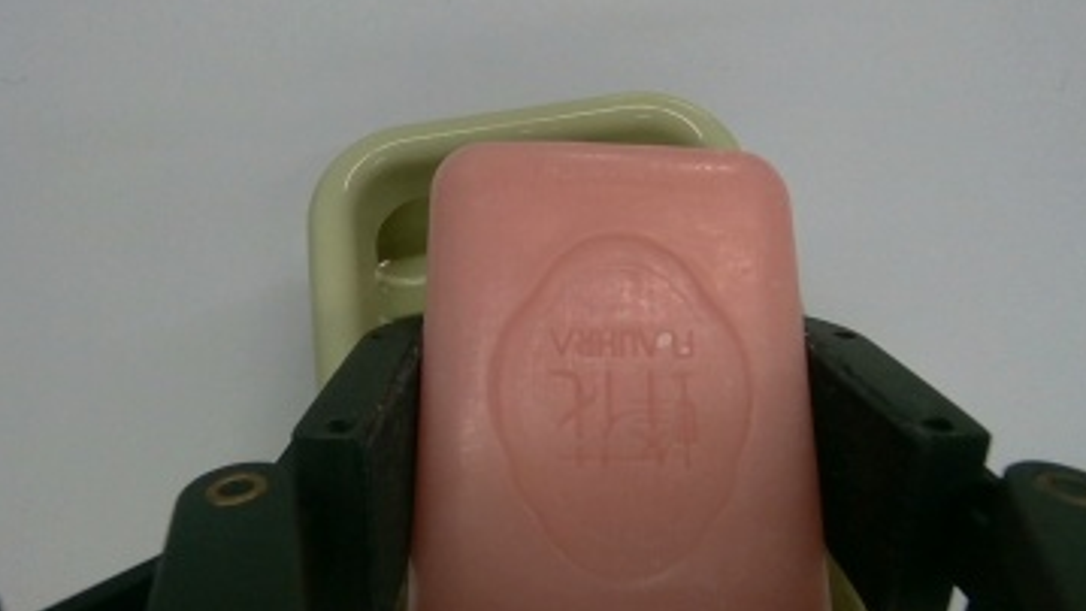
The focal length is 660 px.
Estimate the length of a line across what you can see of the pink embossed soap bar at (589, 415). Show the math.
Real size: about 4.5 cm
Edge pixels: (421, 415), (809, 415)
Apparent size = 809 - 421 = 388 px
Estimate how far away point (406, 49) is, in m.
0.18
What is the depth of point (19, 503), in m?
0.13
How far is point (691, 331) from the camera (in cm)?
7.4
